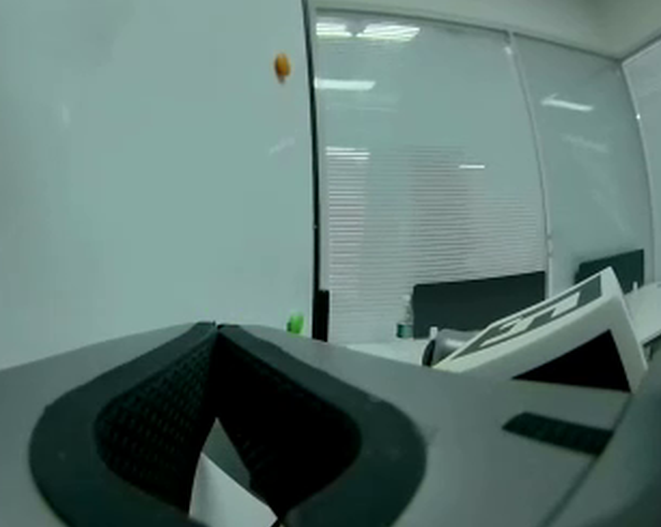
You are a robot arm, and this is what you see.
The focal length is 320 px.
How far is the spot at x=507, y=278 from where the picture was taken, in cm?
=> 169 cm
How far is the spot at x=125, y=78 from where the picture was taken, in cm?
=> 14 cm
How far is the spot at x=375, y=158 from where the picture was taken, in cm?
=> 150 cm
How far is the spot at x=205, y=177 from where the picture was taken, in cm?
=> 23 cm
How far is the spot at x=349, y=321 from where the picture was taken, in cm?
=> 153 cm
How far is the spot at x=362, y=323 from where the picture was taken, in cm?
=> 155 cm
